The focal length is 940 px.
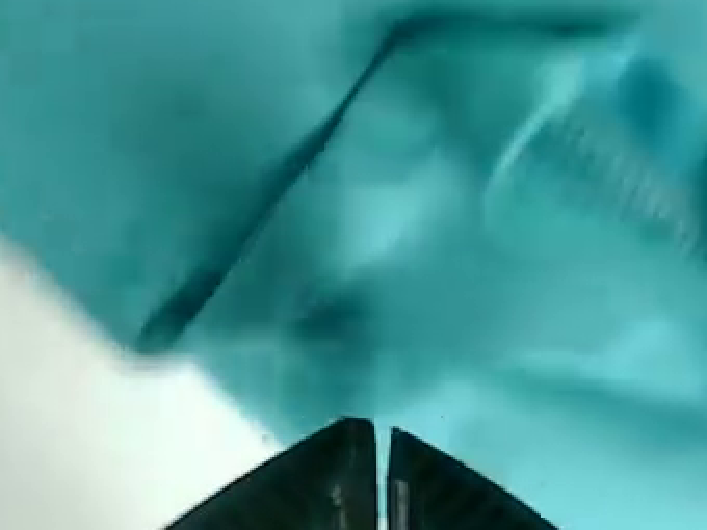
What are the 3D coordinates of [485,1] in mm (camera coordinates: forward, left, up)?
(122, -17, 34)

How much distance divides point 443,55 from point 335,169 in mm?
21

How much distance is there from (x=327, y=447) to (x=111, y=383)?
0.064m

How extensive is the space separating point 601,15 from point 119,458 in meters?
0.120

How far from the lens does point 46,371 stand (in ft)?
0.570

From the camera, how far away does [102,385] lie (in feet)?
0.570

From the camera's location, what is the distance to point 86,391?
0.175 meters

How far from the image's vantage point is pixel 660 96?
0.123 metres

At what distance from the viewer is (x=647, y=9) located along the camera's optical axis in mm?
120

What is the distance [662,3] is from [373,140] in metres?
0.041

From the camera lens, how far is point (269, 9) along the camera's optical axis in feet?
0.419

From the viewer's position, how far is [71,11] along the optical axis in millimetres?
133

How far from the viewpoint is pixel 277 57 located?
13.1cm

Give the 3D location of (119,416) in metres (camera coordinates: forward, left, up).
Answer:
(0.177, 0.043, -0.028)

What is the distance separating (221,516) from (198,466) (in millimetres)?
73

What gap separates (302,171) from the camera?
0.136 m

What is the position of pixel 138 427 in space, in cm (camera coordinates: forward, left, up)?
(17.7, 4.0, -3.0)

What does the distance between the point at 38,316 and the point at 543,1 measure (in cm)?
10.1
